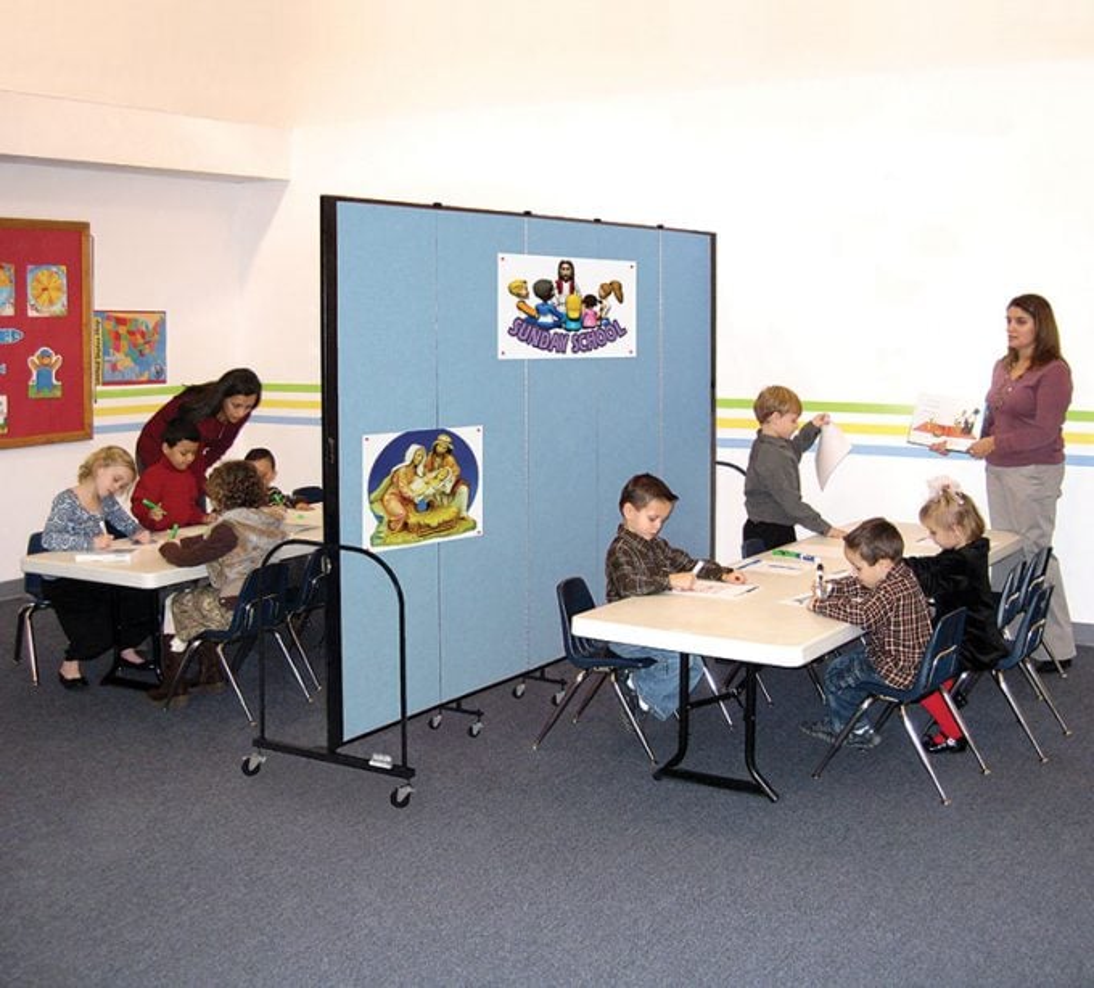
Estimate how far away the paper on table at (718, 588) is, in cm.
582.4
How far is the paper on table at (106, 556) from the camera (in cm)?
652.7
